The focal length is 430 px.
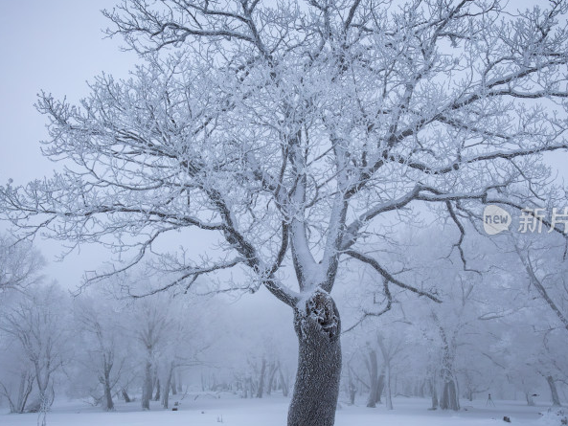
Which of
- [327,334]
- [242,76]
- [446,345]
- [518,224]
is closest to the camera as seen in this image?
[327,334]

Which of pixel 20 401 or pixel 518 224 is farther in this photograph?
pixel 20 401

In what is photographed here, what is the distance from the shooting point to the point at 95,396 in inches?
1410

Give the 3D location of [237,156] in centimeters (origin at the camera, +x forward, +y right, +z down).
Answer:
(675, -72, -87)

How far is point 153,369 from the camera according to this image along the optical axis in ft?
104

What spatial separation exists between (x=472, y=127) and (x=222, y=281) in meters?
4.84

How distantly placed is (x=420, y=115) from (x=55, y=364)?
38180mm

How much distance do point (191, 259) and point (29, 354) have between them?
25.7 m

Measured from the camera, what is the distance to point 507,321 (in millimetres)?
28689

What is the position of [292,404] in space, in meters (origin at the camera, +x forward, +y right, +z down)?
(6.47, 0.14, 2.90)

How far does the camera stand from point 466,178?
276 inches

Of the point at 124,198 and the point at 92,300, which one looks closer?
the point at 124,198

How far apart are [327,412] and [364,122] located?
176 inches

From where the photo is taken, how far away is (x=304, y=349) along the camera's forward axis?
6429 millimetres

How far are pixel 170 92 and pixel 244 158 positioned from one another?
148cm

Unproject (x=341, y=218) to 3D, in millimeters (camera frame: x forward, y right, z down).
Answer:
(7247, 983, 99)

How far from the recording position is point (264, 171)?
6995 millimetres

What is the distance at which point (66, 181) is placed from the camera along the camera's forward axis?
6.58m

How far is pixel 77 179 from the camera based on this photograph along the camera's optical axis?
6.47 m

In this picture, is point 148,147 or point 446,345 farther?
point 446,345

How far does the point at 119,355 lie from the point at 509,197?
34965 millimetres

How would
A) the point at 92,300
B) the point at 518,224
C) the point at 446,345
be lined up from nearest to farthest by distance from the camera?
the point at 518,224, the point at 446,345, the point at 92,300

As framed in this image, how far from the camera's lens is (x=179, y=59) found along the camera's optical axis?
679 centimetres
